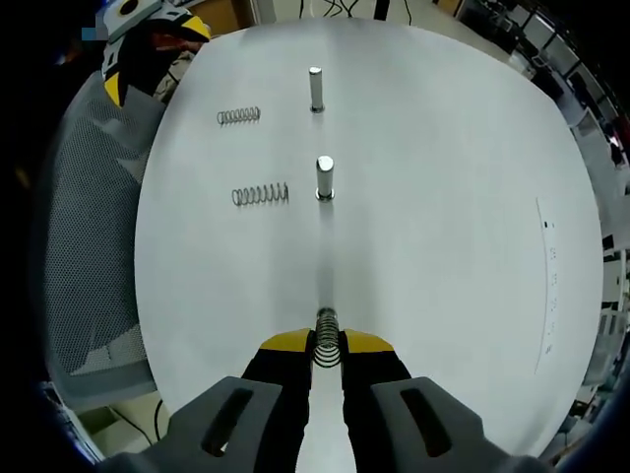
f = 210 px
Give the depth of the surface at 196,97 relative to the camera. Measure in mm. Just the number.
214
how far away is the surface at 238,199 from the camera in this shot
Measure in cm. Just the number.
18.8
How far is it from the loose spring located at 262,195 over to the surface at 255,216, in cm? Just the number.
2.1
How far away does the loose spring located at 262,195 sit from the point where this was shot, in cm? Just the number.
18.8
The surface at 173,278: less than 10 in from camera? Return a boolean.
true
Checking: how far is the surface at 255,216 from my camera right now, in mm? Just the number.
185
